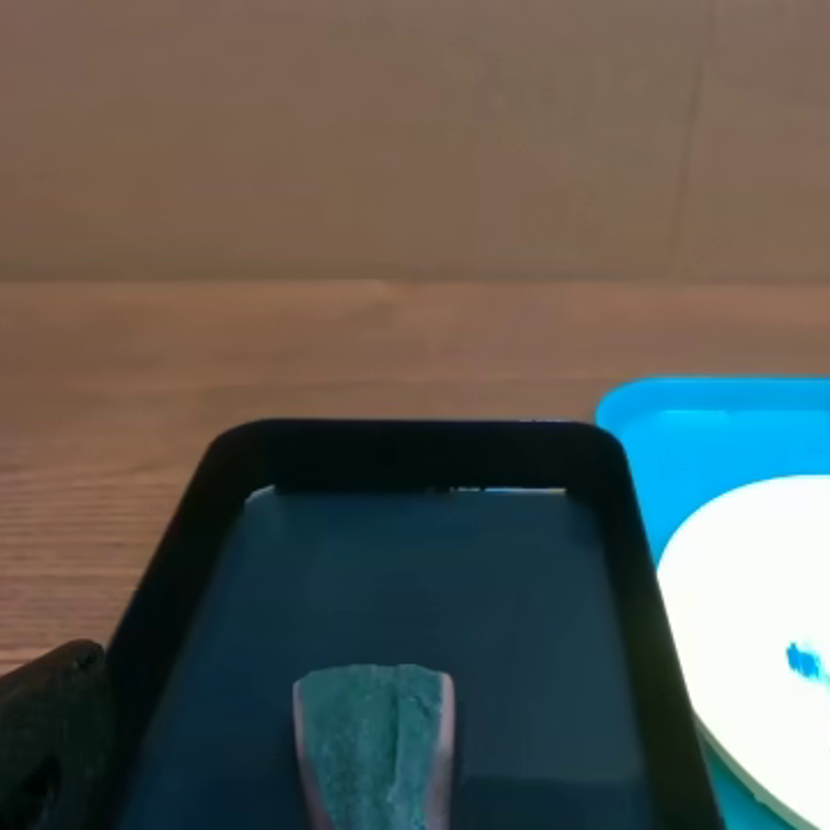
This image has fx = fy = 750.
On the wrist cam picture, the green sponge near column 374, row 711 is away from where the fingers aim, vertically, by 0.12 m down.
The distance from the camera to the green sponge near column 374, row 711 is 0.24 m.
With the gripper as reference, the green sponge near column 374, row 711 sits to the left.
